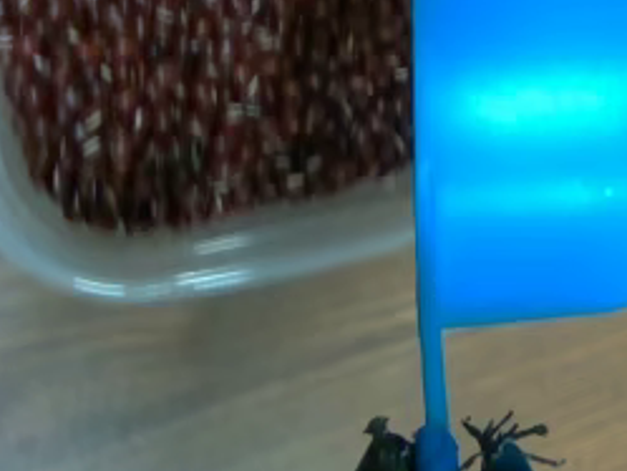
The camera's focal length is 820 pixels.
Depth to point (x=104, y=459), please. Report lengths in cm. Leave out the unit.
28.5

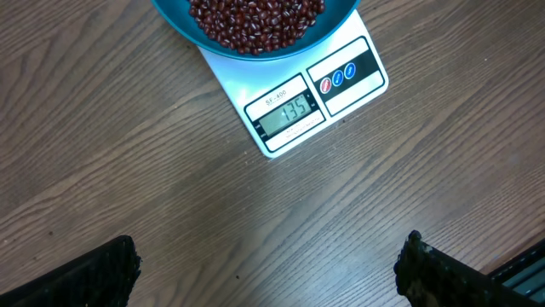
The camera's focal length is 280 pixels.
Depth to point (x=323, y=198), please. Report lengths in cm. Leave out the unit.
31.4

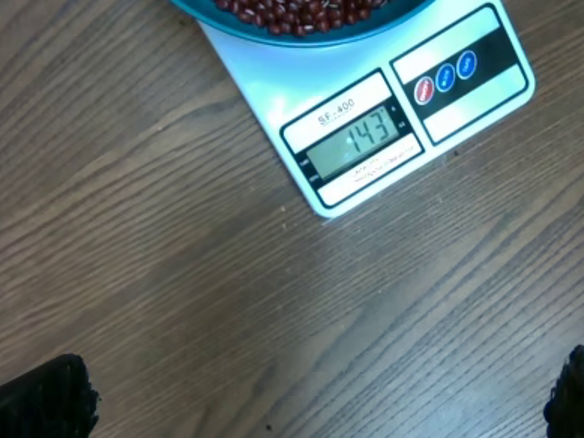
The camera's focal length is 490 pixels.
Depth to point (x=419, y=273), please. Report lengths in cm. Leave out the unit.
30.8

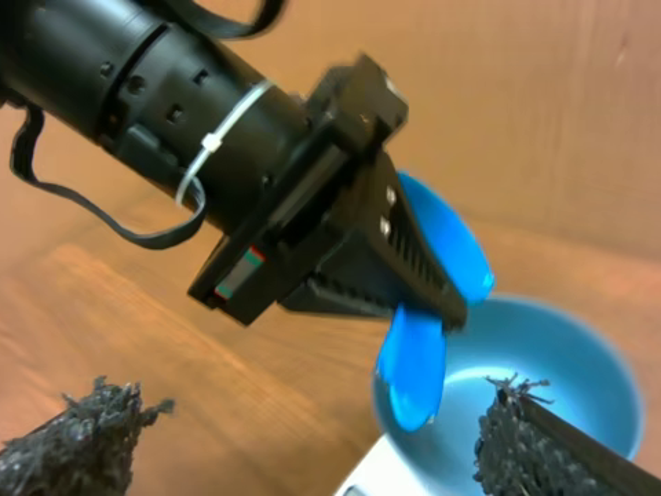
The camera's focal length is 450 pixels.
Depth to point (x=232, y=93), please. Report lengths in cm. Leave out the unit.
14.3

